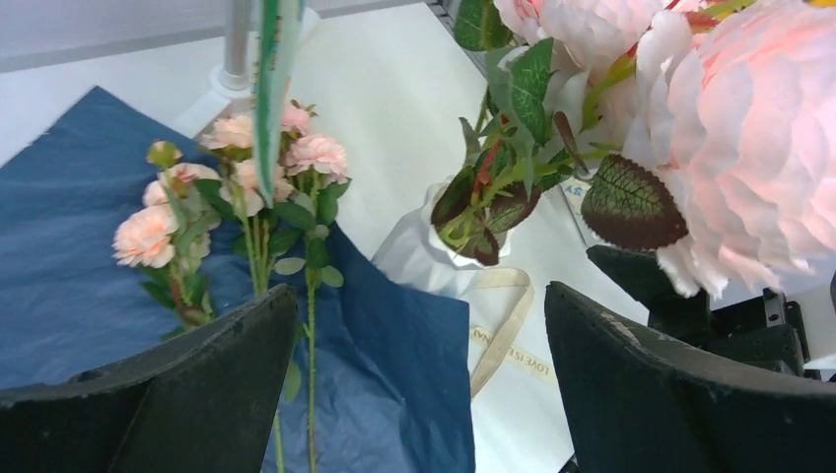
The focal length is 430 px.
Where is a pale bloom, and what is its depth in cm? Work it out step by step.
Pixel: (143, 246)
Edges: (144, 265), (146, 208)
Apparent size = √((146 - 144)² + (265 - 208)²) = 57 px
Actual size ≈ 5.5 cm
Depth = focal length × actual size / apparent size = 430 × 5.5 / 57 = 41.5 cm
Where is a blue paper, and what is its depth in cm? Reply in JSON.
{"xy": [82, 319], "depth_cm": 38.4}
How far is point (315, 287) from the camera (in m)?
0.462
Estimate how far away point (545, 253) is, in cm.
62.0
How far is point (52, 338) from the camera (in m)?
0.372
